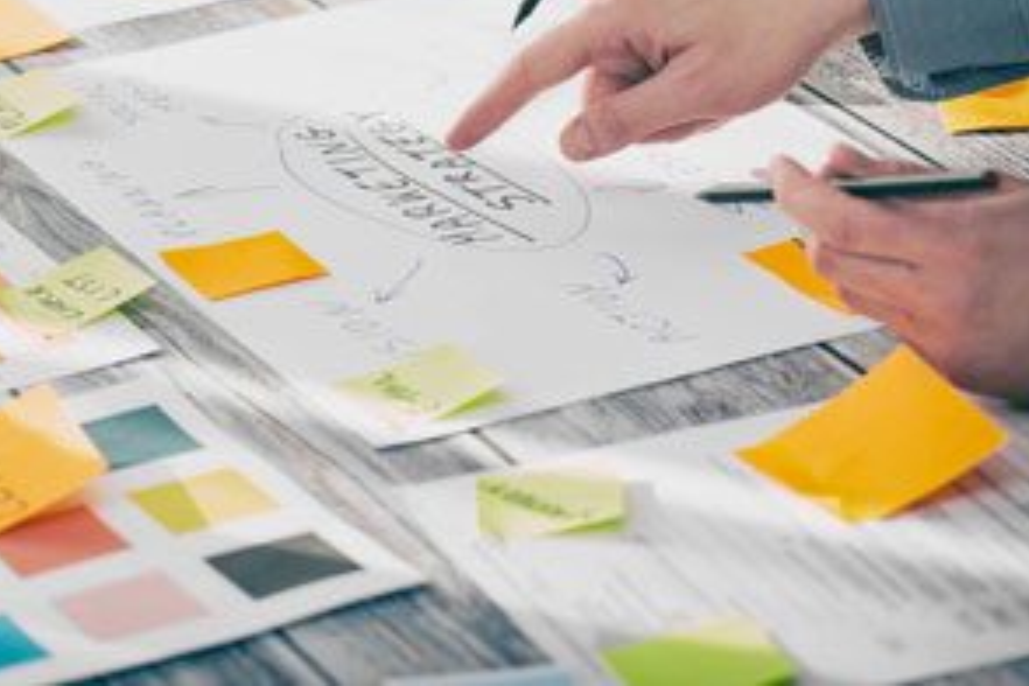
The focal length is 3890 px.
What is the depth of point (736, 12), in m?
1.45
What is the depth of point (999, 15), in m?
1.48
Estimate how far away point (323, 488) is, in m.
1.29
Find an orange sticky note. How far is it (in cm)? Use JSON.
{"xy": [880, 442], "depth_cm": 129.8}
